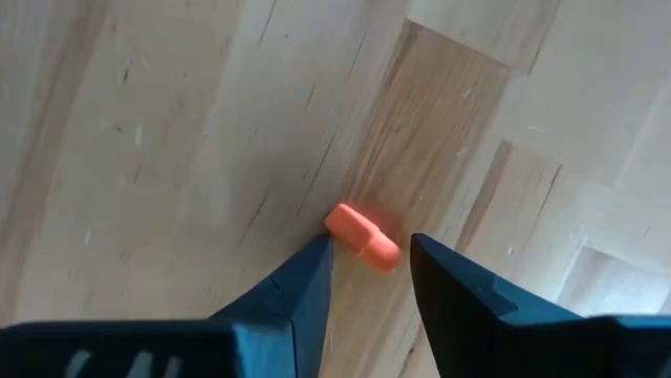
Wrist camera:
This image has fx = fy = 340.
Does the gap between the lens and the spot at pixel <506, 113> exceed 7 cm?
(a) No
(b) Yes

b

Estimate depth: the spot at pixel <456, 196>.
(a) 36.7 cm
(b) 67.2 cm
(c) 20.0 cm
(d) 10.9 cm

d

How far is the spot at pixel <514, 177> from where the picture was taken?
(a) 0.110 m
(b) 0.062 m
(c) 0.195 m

a

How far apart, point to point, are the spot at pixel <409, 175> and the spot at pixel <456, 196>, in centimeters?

1.7 cm

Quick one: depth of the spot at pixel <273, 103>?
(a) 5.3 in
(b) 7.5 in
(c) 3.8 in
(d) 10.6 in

c

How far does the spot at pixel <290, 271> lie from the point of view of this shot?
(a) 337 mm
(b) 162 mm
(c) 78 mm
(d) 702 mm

c

